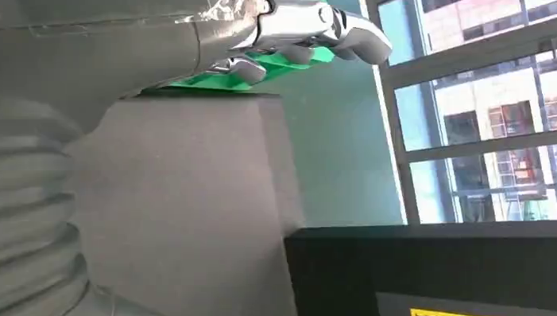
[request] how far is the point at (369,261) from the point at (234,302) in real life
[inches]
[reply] 4.6in.
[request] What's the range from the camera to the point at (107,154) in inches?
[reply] 8.7in.
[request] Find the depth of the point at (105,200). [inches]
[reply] 8.6in.
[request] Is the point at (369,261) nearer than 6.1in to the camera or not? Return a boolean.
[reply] False
